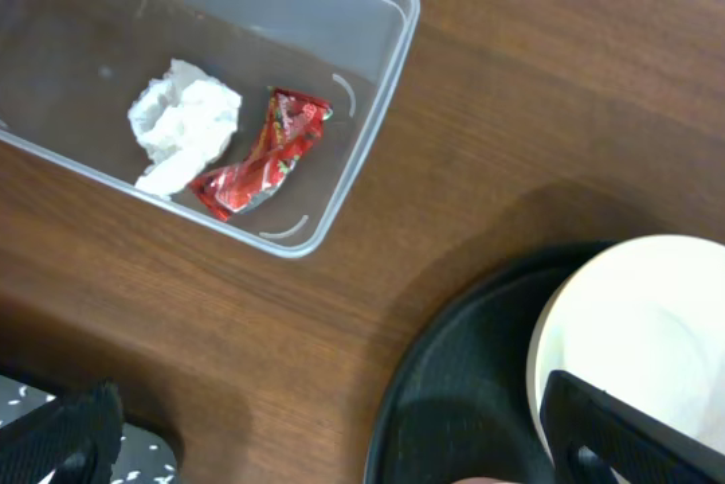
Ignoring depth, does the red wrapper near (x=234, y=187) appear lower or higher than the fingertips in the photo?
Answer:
Higher
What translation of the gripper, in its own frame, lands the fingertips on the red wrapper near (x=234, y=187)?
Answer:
Left: 6.9 cm / down: 2.5 cm / forward: 21.4 cm
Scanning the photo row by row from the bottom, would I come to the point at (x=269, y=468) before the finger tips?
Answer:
Yep
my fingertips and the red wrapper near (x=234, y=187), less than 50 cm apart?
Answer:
Yep
